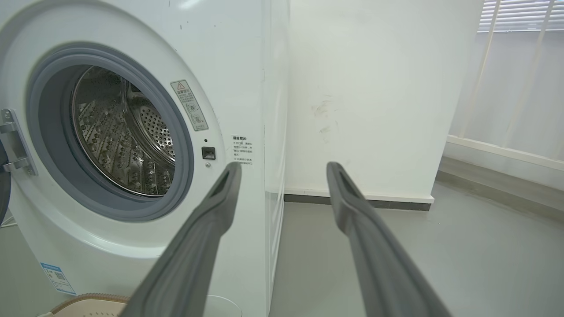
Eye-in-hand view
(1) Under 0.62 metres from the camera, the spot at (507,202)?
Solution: No.
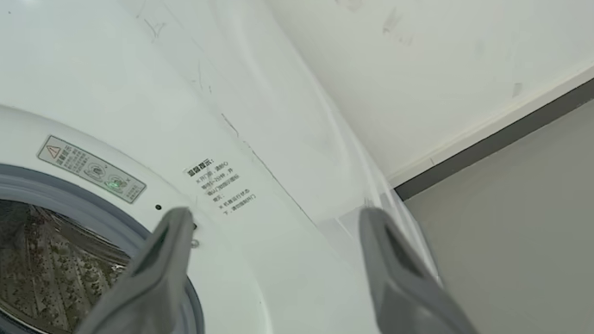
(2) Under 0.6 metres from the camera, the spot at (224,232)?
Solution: Yes.
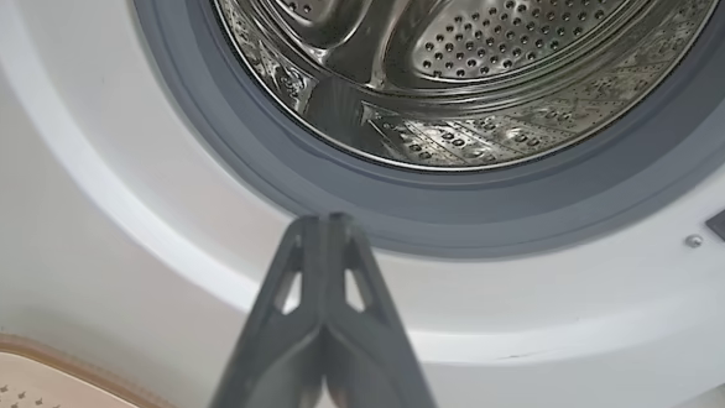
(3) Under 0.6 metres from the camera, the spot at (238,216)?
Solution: Yes.
